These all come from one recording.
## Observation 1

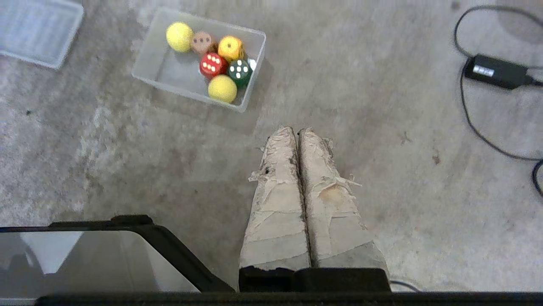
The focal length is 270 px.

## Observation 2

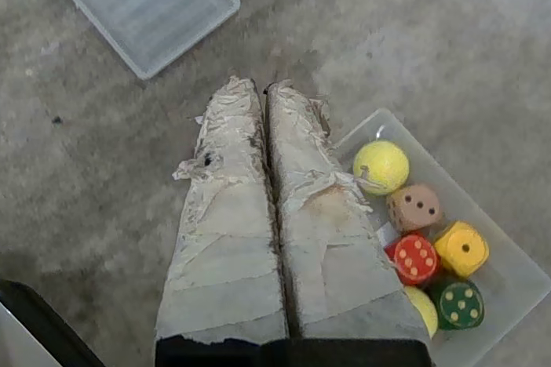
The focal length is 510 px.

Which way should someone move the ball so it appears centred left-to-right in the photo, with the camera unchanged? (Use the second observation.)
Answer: left
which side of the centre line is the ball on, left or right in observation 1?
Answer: left
